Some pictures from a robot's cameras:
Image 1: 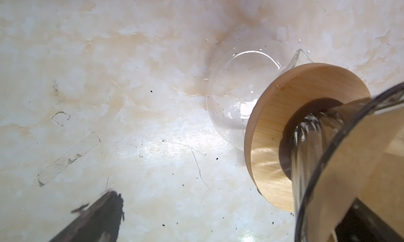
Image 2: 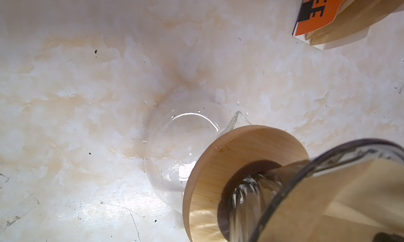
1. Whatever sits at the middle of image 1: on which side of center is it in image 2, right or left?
Left.
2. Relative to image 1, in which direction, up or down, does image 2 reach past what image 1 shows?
Up.
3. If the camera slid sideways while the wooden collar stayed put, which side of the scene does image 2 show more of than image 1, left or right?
Right.
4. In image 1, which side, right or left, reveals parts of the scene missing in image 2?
Left.
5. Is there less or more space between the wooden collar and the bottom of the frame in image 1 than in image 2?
More.
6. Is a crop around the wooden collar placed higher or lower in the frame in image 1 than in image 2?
Higher.
